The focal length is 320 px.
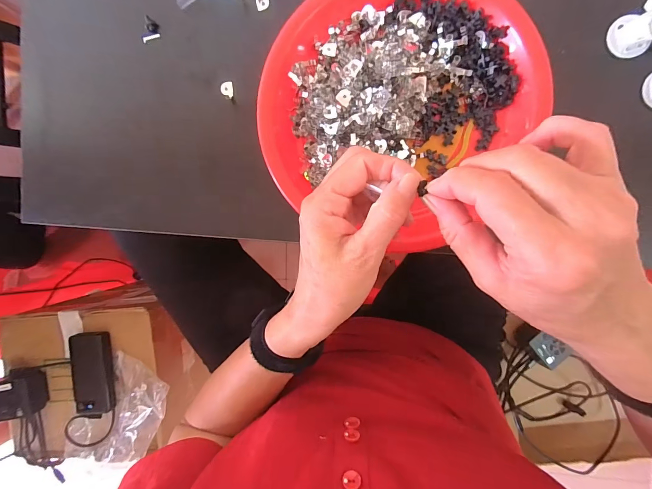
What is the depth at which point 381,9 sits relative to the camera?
27.4 cm

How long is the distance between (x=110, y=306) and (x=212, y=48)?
570 millimetres

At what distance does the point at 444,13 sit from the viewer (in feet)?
0.876

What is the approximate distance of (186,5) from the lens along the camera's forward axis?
0.297m

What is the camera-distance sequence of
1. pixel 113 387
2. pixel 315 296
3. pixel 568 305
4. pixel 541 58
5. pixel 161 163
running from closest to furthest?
1. pixel 568 305
2. pixel 315 296
3. pixel 541 58
4. pixel 161 163
5. pixel 113 387

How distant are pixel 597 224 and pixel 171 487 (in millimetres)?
308

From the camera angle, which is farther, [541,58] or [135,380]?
[135,380]

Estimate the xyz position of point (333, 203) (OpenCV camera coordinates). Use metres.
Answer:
(0.005, -0.026, 0.200)

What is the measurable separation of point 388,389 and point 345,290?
0.518ft

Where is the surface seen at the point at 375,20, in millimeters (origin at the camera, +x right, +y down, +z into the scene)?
(43, -195, 277)

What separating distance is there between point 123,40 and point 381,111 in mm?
264

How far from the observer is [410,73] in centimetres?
26.8

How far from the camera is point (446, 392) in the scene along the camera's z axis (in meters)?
0.317

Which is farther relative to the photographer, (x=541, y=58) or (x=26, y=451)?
(x=26, y=451)

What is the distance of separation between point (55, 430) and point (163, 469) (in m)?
0.593

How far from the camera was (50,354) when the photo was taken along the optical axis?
0.636 metres

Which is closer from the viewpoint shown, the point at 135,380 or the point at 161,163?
the point at 161,163

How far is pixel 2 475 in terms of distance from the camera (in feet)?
4.743

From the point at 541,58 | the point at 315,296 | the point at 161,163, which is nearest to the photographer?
the point at 315,296

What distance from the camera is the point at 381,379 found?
0.315 meters

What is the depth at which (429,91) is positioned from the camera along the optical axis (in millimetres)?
274

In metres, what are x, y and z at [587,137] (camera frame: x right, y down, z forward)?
(0.126, -0.052, 0.156)

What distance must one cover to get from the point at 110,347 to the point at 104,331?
0.102 feet
